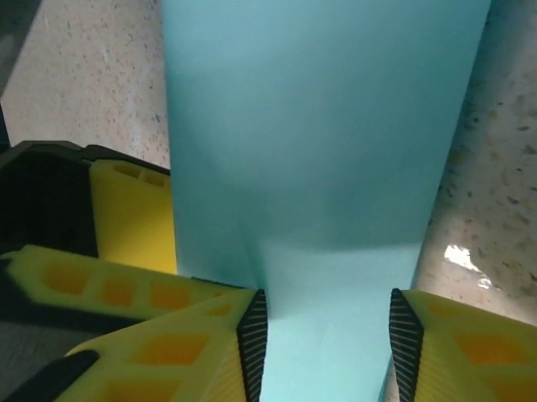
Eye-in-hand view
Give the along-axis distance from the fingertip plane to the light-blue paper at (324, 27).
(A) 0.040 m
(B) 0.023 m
B
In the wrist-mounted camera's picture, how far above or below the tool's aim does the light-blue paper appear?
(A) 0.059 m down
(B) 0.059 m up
B
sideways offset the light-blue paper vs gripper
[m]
0.001 m to the left
